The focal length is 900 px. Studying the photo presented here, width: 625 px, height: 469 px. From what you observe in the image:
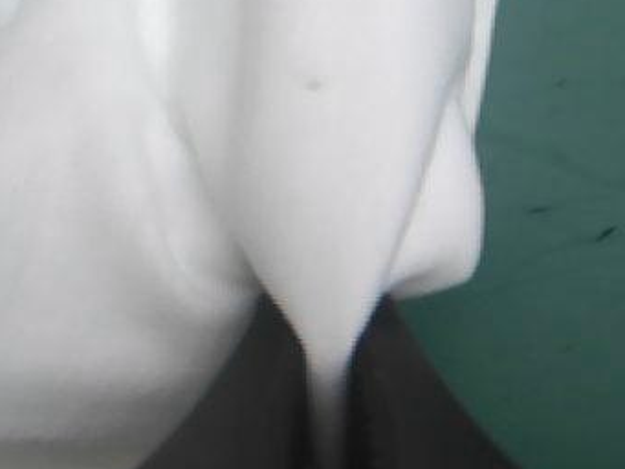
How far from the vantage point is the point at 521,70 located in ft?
0.76

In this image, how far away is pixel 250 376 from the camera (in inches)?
3.80

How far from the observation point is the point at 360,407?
0.10 m

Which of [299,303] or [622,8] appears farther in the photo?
[622,8]

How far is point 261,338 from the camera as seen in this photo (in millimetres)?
105

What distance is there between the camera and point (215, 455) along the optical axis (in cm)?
8.3

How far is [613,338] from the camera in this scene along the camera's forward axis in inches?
9.69

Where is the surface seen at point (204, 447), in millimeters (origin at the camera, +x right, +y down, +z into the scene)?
(-10, 19, 84)

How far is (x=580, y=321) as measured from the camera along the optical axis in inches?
9.66

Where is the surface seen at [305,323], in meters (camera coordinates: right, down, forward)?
(-0.001, 0.011, 0.112)

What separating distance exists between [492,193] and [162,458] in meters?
0.17

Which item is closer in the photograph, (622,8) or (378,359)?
(378,359)

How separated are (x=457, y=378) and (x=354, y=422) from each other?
0.15 m

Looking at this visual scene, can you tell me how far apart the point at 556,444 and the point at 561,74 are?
98mm

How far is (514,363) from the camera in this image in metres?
0.25

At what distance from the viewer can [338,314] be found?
4.53 inches

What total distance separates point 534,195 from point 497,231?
0.01m

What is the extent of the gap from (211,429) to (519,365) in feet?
0.57

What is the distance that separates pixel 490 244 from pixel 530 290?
0.053 ft

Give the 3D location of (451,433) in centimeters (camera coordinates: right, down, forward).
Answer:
(1.3, 1.8, 8.9)
